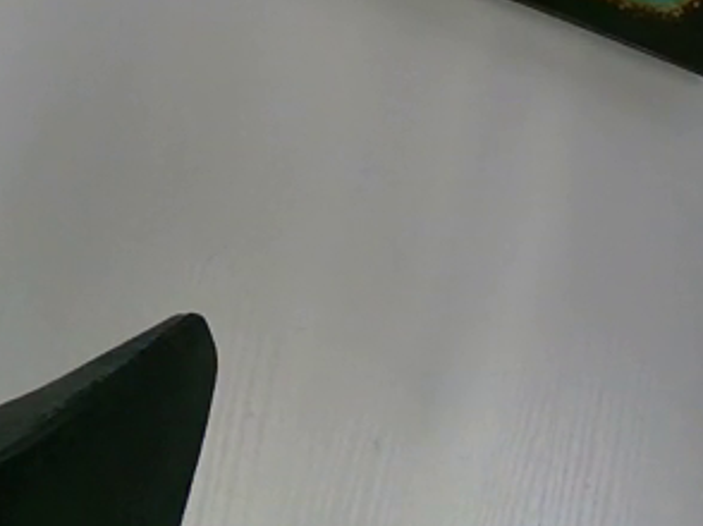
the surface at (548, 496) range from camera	15 in
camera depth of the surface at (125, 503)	5 in
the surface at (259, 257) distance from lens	16 in
